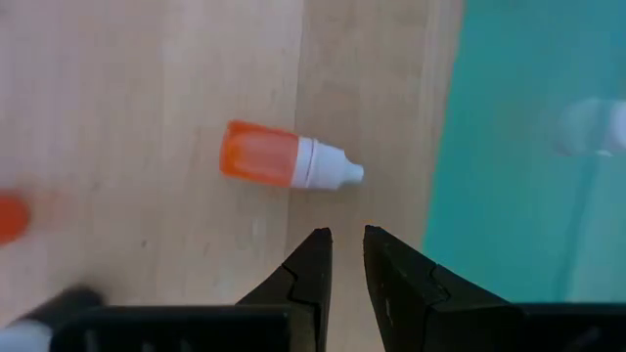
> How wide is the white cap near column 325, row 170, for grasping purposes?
Roughly 0.015 m
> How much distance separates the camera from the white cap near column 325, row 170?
Roughly 0.111 m
